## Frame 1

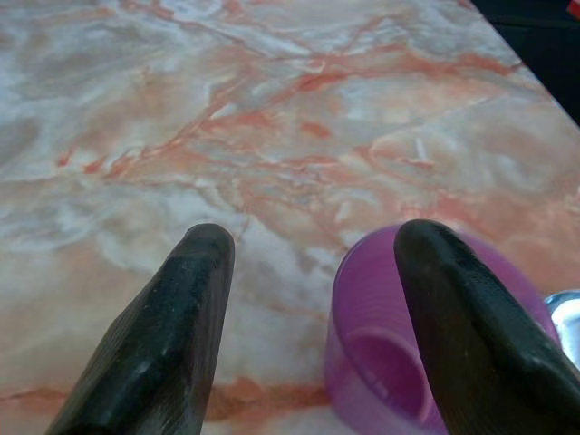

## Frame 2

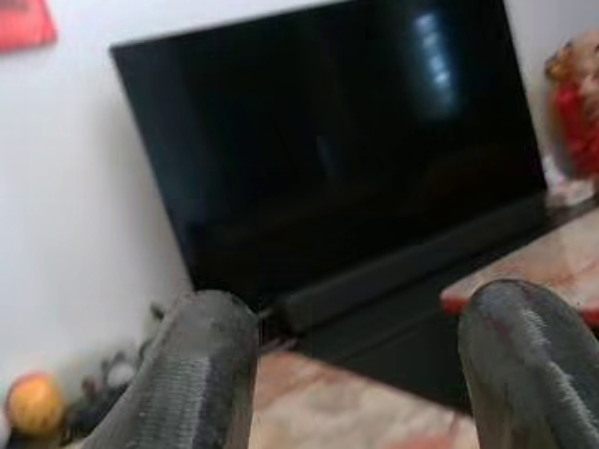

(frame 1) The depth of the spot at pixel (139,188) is 25 centimetres.
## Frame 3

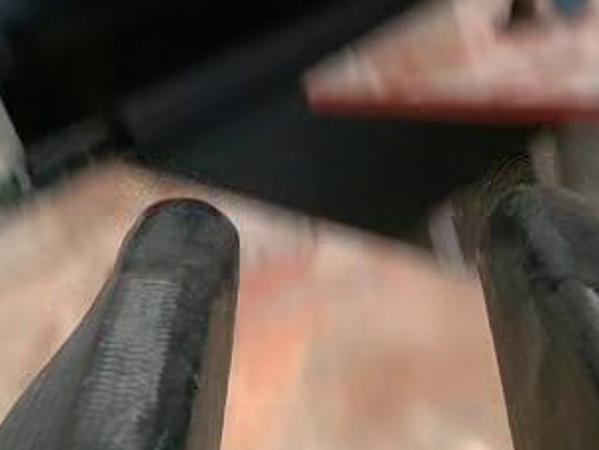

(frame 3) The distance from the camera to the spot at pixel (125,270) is 8 centimetres.
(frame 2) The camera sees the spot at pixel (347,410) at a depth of 63 centimetres.
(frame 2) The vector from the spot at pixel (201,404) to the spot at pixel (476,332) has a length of 4 centimetres.
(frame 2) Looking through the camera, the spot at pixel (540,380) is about 7 centimetres away.
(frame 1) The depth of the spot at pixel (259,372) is 18 centimetres.
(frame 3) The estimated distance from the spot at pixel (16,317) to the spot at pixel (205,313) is 54 centimetres.
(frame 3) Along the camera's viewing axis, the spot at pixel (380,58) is 88 centimetres out.
